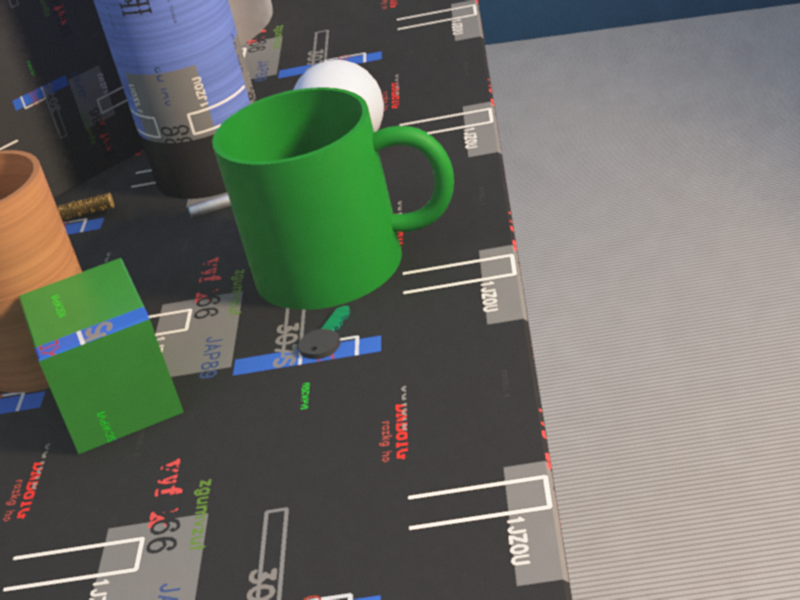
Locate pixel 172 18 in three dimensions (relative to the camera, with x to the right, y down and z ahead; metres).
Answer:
(-0.130, -0.161, 0.771)

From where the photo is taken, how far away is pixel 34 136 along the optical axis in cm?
85.2

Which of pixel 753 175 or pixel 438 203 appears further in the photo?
pixel 753 175

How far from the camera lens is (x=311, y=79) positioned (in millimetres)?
816

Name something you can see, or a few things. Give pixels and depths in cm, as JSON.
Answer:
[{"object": "box", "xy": [100, 355], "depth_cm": 62.2}, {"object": "key", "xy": [324, 337], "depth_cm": 67.8}]

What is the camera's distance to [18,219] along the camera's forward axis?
0.650 m

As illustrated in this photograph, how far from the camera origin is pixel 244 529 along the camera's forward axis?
576mm

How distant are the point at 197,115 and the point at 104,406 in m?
0.234

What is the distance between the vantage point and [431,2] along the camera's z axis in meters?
1.026

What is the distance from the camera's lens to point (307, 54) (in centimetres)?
99.0

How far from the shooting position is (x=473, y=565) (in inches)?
20.98

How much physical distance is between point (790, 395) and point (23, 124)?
1.393 metres

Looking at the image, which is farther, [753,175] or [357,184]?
[753,175]

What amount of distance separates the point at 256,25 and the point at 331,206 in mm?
406

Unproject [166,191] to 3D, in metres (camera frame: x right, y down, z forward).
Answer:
(-0.146, -0.068, 0.844)

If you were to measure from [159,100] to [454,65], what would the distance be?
0.223 m

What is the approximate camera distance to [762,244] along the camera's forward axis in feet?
7.491

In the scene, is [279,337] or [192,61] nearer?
[279,337]
